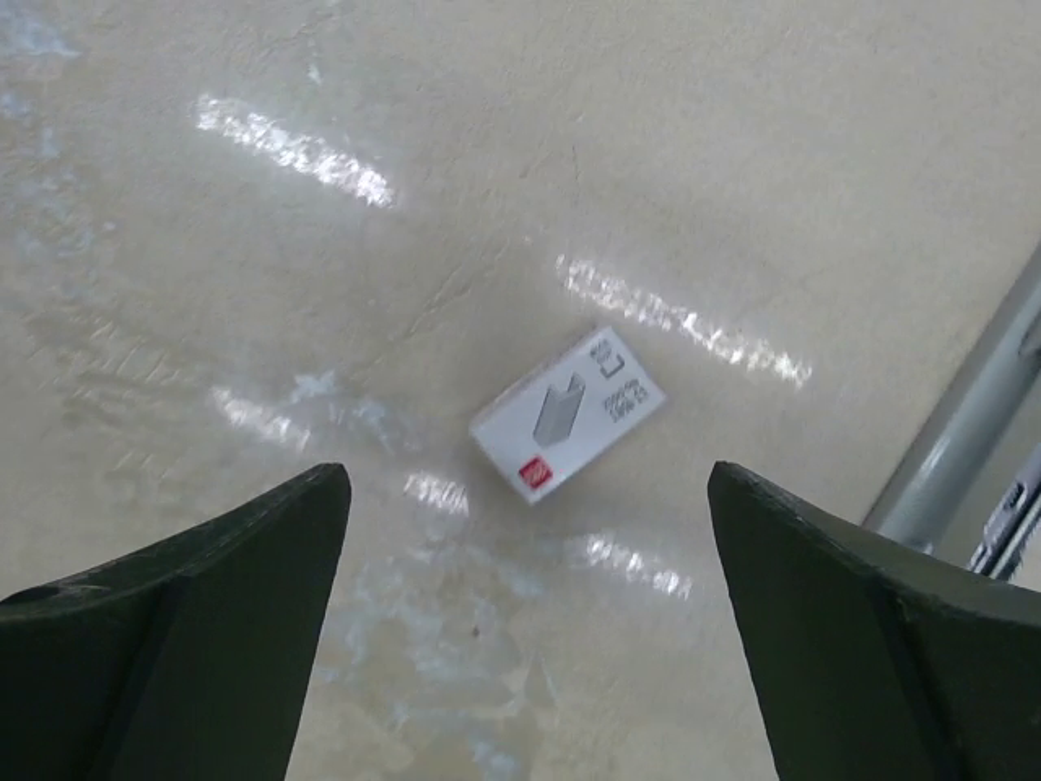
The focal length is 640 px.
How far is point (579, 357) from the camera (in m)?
0.192
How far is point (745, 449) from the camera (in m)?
0.215
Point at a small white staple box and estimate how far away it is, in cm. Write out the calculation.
Position in the image: (583, 399)
Edge pixels: (497, 465), (635, 357)
Apparent size = √((635 - 497)² + (465 - 357)²) = 175 px
Real size ≈ 5.3 cm
Depth = focal length · real size / apparent size = 640 · 5.3 / 175 = 19.4 cm
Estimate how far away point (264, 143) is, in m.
0.192
